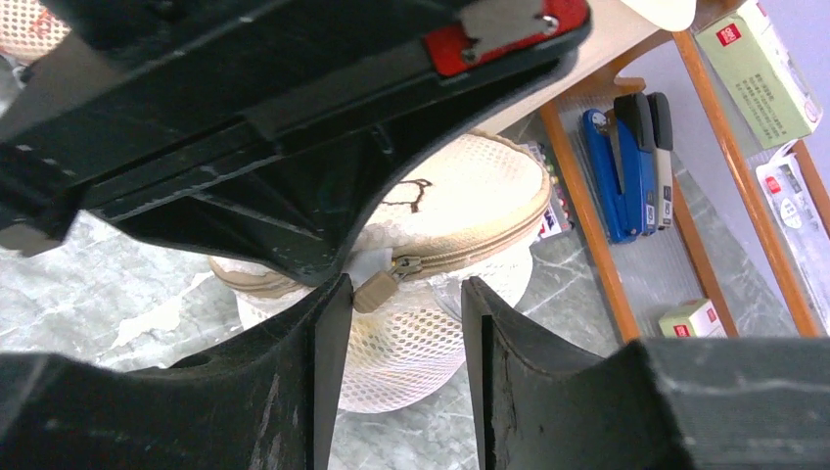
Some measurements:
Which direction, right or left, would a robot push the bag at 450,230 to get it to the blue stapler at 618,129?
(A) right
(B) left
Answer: (A)
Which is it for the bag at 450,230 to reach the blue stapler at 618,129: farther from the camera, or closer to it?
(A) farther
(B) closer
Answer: (A)
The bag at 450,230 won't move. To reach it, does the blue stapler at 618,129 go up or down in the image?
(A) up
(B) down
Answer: (B)
